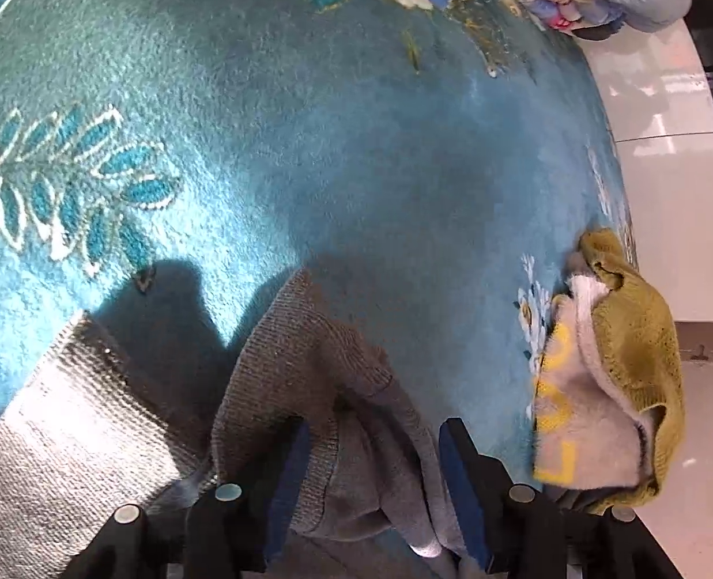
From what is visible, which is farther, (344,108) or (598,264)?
(598,264)

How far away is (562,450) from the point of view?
29.0cm

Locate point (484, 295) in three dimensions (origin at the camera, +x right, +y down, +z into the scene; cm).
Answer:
(9.9, 0.3, 26.3)

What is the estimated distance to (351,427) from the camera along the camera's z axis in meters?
0.140

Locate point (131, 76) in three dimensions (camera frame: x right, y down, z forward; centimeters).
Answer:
(-9.3, -9.2, 10.6)

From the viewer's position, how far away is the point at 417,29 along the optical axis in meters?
0.240

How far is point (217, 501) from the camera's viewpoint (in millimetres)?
65

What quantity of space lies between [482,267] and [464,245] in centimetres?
2.9

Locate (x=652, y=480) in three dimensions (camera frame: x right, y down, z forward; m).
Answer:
(0.302, 0.183, 0.223)

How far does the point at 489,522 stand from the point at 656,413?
0.334 m

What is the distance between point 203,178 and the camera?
0.417 feet

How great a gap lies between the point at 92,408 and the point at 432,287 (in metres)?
0.191

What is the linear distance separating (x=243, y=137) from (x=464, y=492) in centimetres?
15.6

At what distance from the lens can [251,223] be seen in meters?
0.140

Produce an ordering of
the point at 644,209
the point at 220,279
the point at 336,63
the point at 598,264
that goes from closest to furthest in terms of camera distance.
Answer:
the point at 220,279
the point at 336,63
the point at 598,264
the point at 644,209

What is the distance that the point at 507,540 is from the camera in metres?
0.056

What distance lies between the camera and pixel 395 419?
14.0cm

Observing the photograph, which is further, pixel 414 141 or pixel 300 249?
pixel 414 141

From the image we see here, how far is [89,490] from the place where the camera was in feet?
0.252

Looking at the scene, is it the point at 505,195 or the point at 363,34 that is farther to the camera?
the point at 505,195

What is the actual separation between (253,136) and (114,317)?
9.5 centimetres

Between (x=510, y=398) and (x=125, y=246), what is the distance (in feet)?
1.006

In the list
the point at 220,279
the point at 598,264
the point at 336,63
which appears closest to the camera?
the point at 220,279
